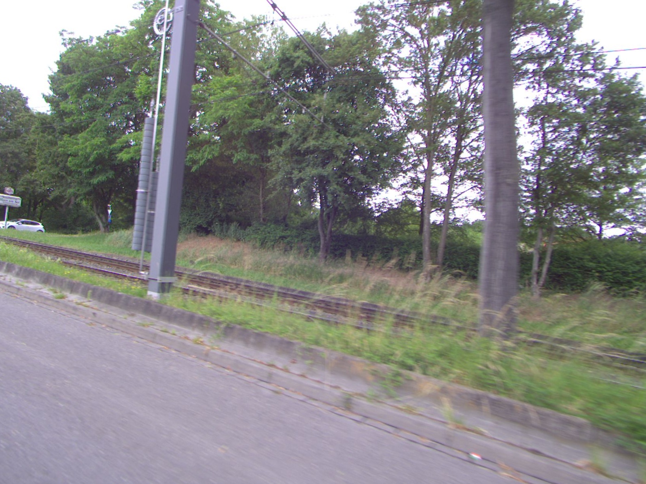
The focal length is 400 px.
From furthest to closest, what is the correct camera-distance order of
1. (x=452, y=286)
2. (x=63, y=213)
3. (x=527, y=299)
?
1. (x=63, y=213)
2. (x=452, y=286)
3. (x=527, y=299)

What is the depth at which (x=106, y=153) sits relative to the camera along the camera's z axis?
78.9 ft

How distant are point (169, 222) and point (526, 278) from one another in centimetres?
1513

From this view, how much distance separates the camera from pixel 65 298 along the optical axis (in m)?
6.93

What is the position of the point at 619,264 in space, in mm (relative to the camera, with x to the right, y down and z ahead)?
(11175, 824, 15757)

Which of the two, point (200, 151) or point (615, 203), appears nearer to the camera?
point (615, 203)

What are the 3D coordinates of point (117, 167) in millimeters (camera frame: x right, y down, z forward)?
(-15101, -5275, 28525)

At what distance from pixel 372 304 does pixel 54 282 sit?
9.73m

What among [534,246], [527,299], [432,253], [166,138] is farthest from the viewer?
[432,253]

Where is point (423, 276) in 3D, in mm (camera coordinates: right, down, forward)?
(4243, 1408, 17174)

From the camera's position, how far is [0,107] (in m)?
39.8

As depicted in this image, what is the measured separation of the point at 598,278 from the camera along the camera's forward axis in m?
16.1

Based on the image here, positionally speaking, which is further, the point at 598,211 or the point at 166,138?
the point at 598,211

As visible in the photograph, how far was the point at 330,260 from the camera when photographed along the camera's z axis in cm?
2007

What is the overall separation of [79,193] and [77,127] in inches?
184

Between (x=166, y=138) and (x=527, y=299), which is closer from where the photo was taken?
(x=166, y=138)

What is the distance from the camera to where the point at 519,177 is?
16.1 feet

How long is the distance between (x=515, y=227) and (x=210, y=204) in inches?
865

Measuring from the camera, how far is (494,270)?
4.97 m

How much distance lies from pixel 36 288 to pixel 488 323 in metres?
7.97

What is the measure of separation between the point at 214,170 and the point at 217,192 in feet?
6.54

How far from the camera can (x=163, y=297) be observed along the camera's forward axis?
749 centimetres

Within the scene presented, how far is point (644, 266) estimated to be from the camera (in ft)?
51.4
